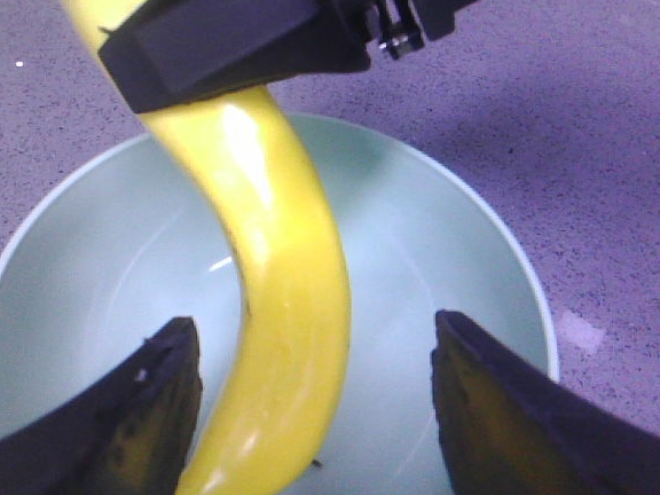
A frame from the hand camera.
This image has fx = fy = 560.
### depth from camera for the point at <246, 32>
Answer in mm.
130 mm.

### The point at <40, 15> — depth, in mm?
424 mm.

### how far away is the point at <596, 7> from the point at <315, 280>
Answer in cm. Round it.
54 cm.

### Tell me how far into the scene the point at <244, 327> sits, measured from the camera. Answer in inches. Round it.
6 in.

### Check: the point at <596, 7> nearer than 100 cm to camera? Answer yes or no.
Yes.

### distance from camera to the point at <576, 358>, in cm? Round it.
32 cm.

